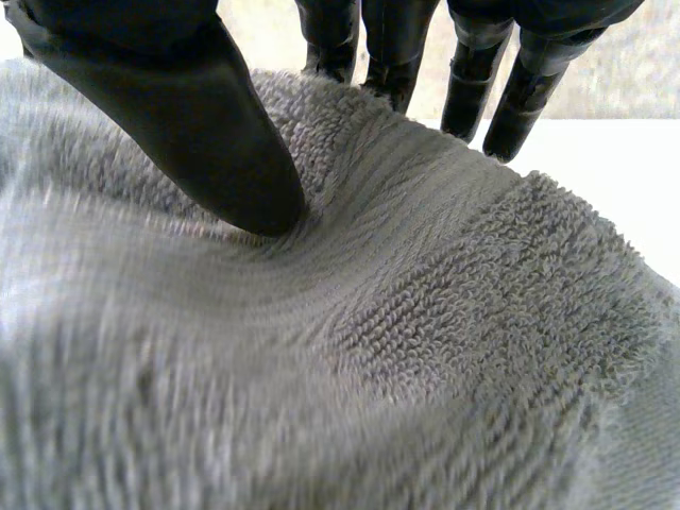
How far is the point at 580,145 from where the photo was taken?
40.5 centimetres

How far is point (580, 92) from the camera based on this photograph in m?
0.494

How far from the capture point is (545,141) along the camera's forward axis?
43.2 cm

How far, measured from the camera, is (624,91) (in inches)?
18.46

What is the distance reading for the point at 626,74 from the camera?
1.515 ft

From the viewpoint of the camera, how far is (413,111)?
630 mm

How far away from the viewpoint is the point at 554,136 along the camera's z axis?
0.447m

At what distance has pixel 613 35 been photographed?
1.494ft

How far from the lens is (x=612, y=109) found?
48.2cm
